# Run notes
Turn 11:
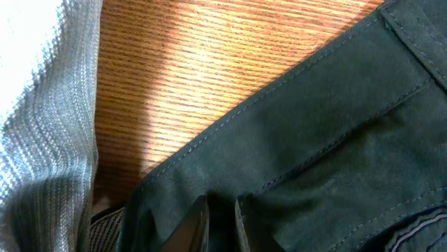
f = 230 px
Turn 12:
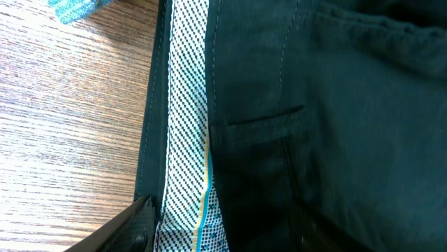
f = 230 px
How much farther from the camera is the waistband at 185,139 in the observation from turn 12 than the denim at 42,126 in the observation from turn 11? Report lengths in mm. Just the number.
36
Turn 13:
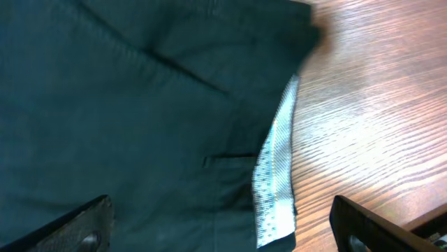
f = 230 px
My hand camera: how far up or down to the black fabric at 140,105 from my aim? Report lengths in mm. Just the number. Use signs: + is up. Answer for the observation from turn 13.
5
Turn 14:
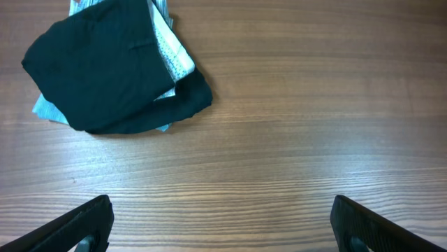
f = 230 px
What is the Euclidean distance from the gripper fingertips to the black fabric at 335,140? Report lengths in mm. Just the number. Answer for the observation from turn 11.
57
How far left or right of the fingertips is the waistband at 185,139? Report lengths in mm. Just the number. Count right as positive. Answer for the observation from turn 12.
-15
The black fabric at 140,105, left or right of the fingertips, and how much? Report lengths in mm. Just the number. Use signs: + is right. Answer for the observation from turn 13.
-69
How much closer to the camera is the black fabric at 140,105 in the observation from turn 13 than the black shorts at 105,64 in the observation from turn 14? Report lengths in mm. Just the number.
174
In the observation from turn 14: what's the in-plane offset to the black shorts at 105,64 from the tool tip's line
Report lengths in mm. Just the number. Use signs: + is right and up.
[-190, 3]
